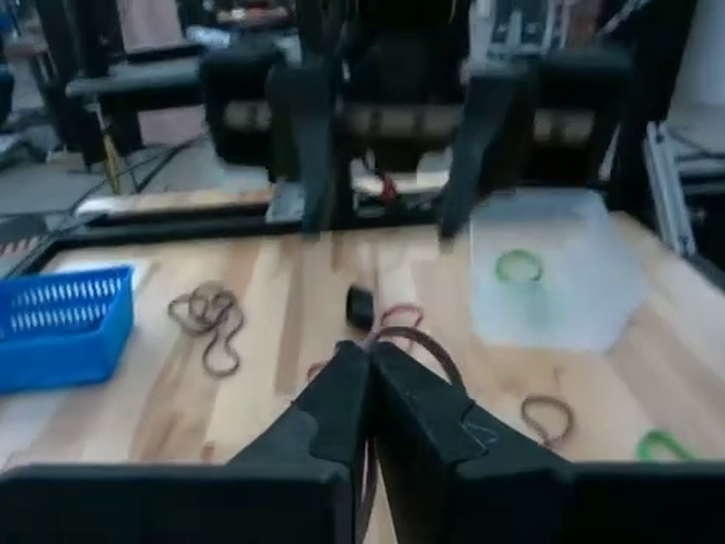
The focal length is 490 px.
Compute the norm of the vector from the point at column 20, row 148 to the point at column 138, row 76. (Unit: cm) About 377.1 cm.
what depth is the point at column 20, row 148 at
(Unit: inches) About 147.8 in.
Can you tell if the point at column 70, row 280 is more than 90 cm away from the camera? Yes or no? No.
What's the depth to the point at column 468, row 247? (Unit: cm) About 56.4 cm.
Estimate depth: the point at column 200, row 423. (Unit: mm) About 357 mm.
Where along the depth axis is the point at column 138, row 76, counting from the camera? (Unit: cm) About 88.8 cm.
